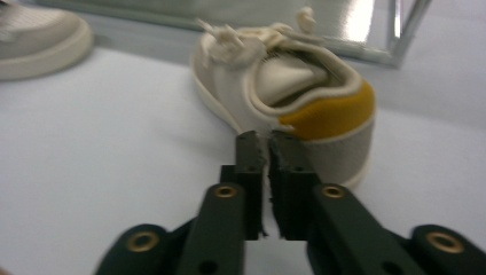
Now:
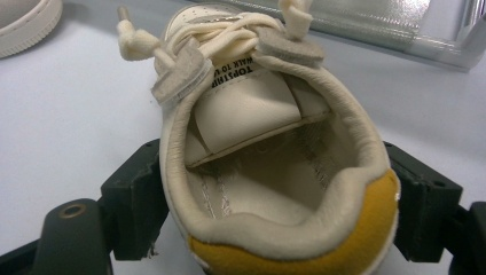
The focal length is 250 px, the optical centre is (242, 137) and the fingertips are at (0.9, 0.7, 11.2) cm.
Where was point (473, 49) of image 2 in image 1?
[399, 54]
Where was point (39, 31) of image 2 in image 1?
[77, 53]
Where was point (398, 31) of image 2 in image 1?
[353, 45]
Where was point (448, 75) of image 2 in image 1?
[387, 71]
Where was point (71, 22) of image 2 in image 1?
[98, 48]
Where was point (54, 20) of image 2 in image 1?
[87, 45]
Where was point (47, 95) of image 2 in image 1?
[93, 99]
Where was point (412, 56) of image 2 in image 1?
[363, 61]
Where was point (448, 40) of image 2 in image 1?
[384, 49]
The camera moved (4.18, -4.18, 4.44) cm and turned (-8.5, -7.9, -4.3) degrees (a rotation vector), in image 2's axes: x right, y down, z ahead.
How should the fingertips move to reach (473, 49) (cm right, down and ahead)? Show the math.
Match in image 1: (399, 54)
Lens distortion: small
Corrected for the turn = (399, 54) rotated by (8.5, 7.9, 4.3) degrees = (474, 14)
Disparity in y = 14 − 49 = -35 px
Pixels from centre = 14 − 137 = -123 px
Depth = (focal length × move down − pixels from centre × move ahead) / disparity = (250 × (-4.18) − (-123) × 4.44) / (-35) = (-1045 − (-546.12)) / (-35) = -498.88 / (-35) = 14.3 cm
Right of the camera ≈ 13.4 cm
Down from the camera ≈ -5.1 cm
Offset = (right, down, depth) − fingertips = (13.4, -5.1, 14.3) − (0.9, 0.7, 11.2) = (12.5, -5.8, 3.1) cm
Between the fingers? no
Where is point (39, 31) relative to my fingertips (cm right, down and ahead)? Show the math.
Match in image 1: (77, 53)
Lens distortion: small
Corrected for the turn = (77, 53) rotated by (8.5, 7.9, 4.3) degrees = (122, 7)
Disparity in x = 122 − 39 = 83 px
Pixels from centre = 122 − 242 = -120 px
Depth = (focal length × move right − pixels from centre × move ahead) / disparity = (250 × 4.18 − (-120) × 4.44) / 83 = (1045 − (-532.8)) / 83 = 1577.8 / 83 = 19.0 cm
Right of the camera ≈ -15.6 cm
Down from the camera ≈ -8.1 cm
Offset = (right, down, depth) − fingertips = (-15.6, -8.1, 19.0) − (0.9, 0.7, 11.2) = (-16.5, -8.8, 7.8) cm
Between the fingers? no
